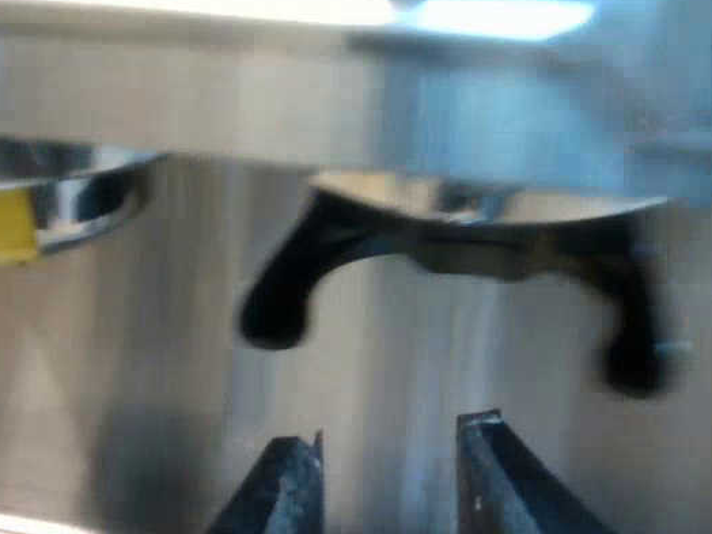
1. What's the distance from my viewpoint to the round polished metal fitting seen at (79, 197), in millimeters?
163
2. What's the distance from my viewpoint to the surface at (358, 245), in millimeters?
166
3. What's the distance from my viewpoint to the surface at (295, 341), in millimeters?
157
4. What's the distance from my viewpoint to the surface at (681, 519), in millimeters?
227
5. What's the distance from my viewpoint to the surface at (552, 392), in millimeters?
224
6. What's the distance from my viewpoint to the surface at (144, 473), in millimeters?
263
